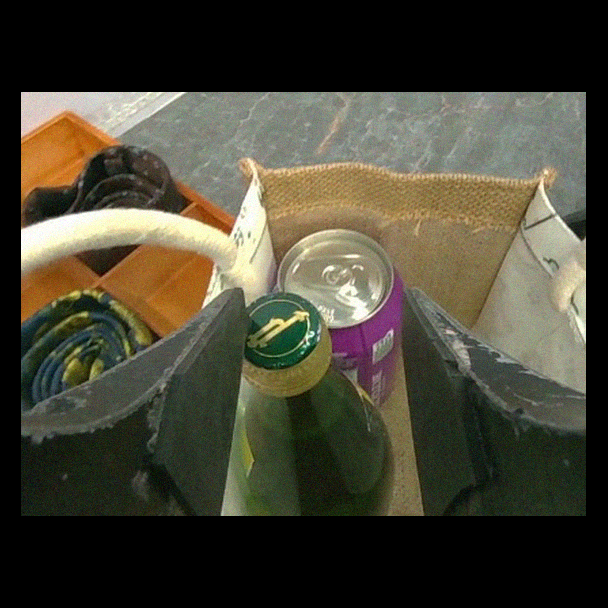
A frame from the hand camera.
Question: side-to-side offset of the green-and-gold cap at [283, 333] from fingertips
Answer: Left 0.011 m

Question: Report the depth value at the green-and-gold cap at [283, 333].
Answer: Approximately 0.151 m

